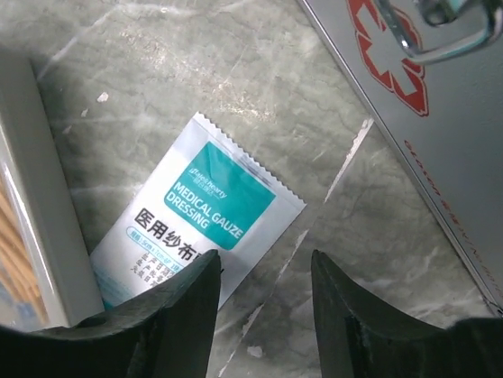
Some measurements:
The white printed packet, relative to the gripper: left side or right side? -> Left.
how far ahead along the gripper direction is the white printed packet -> ~0.7 inches.
